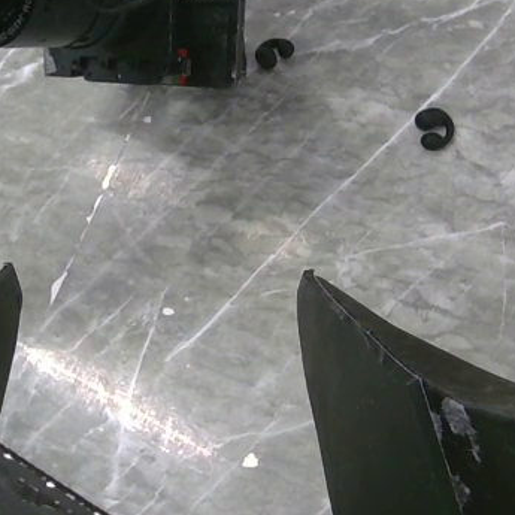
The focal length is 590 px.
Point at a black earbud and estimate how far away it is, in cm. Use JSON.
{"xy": [429, 120], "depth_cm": 37.0}
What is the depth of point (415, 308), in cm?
35.1
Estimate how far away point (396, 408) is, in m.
0.082
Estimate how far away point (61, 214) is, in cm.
44.1
